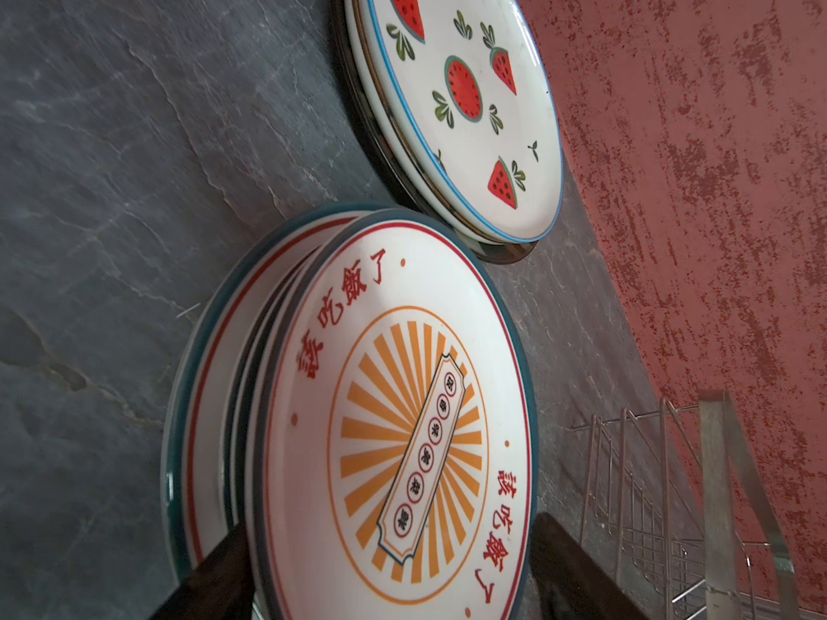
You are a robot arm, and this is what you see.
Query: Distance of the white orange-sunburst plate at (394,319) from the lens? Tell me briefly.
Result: 15.8 cm from the camera.
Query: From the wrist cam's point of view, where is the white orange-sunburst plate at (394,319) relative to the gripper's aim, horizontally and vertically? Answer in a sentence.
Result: It needs 0.1 cm right and 1.9 cm up.
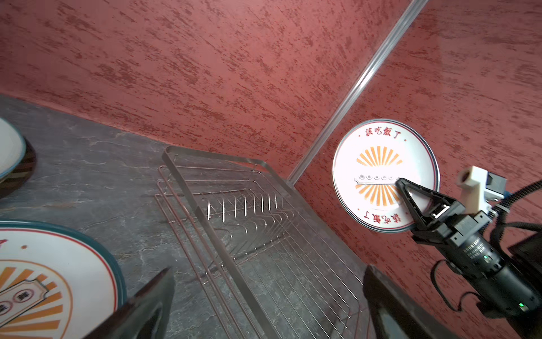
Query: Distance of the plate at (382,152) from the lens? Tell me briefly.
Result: 33.7 cm from the camera.
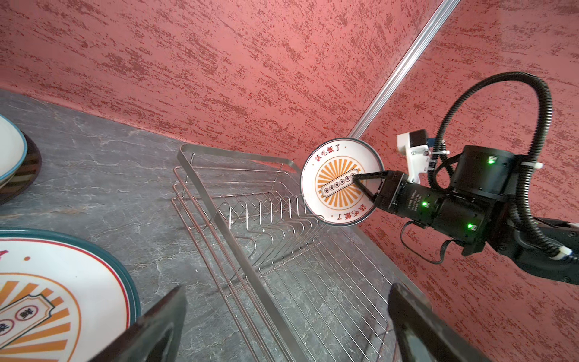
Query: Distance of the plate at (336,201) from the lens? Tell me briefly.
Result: 43.7 cm from the camera.
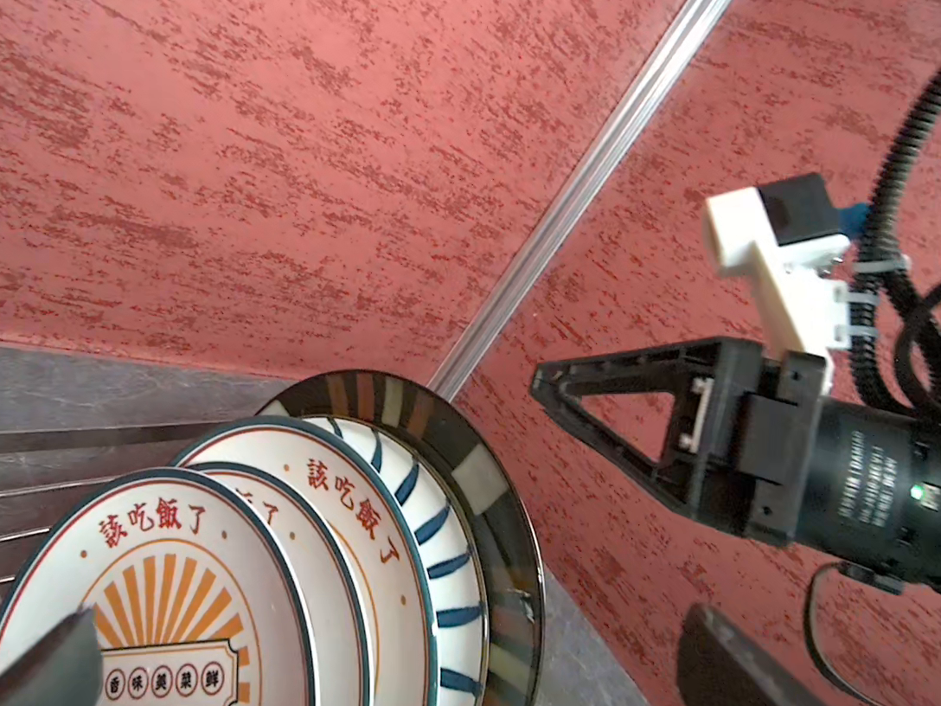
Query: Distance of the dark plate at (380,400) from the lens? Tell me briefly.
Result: 34.0 cm from the camera.
